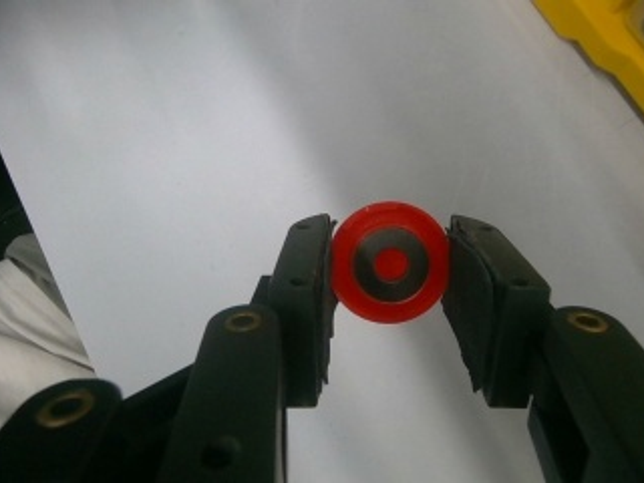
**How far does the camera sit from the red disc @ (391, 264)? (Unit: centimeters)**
about 8.9 cm

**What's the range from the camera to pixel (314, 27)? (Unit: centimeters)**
about 23.1 cm

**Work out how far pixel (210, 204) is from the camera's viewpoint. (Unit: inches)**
about 8.6 in

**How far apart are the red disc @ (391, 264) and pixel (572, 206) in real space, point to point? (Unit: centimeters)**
about 15.1 cm

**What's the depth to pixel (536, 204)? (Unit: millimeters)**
about 199 mm

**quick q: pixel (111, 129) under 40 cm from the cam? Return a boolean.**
true

